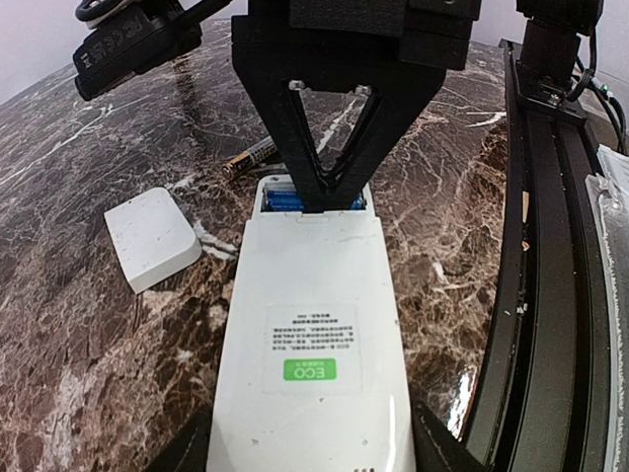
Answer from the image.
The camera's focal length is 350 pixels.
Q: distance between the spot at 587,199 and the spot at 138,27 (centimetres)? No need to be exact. Roughly 25 centimeters.
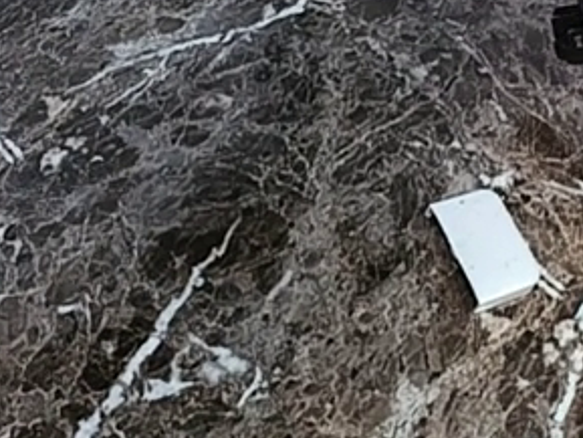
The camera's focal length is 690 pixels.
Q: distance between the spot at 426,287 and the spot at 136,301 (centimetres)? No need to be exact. Roughly 13 centimeters.
